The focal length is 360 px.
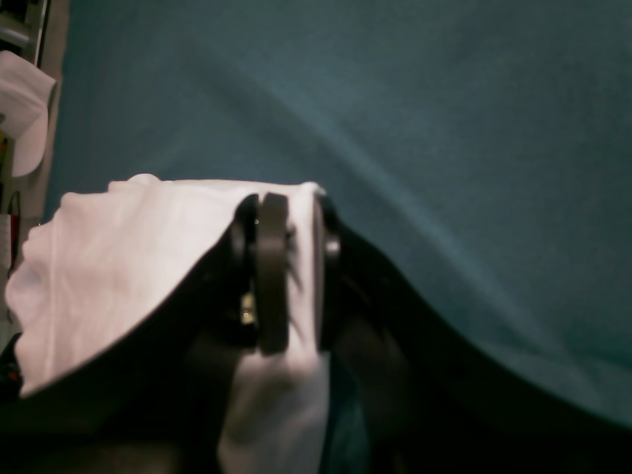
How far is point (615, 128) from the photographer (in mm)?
84

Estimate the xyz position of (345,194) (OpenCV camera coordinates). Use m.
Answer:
(0.011, -0.016, 0.134)

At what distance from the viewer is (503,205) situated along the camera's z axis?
0.321ft

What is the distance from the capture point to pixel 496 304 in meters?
0.098

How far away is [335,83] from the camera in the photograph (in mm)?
142

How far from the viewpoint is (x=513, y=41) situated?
0.099m

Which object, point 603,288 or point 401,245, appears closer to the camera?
point 603,288

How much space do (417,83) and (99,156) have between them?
1.084ft

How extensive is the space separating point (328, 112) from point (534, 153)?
2.98 inches

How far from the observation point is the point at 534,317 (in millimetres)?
92

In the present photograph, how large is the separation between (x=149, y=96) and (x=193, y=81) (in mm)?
70

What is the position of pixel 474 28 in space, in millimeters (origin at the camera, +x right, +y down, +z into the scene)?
(45, -60, 106)

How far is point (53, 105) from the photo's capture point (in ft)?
1.696

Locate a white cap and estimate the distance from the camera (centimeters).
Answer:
(16, 105), 51.7 centimeters

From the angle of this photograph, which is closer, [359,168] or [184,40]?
[359,168]

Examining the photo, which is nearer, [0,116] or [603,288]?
[603,288]

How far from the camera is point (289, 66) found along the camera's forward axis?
0.161 metres
